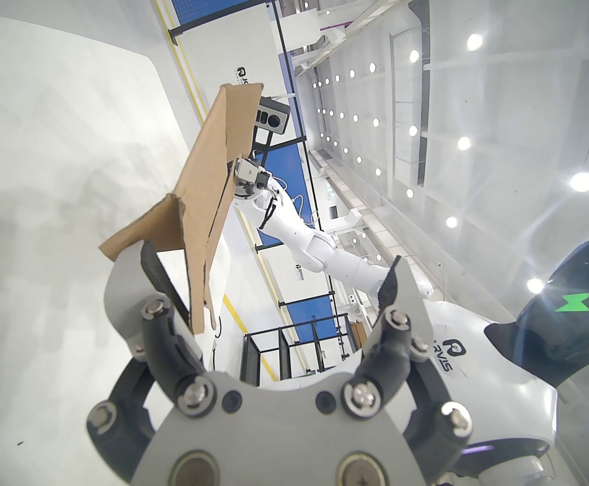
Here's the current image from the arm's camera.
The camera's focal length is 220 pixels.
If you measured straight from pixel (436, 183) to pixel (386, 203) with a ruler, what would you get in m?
~1.68 m
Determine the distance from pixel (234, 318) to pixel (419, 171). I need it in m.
~4.25 m
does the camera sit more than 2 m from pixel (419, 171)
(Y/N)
Y
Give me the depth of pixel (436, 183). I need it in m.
~3.67 m
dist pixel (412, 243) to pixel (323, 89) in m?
~4.58 m
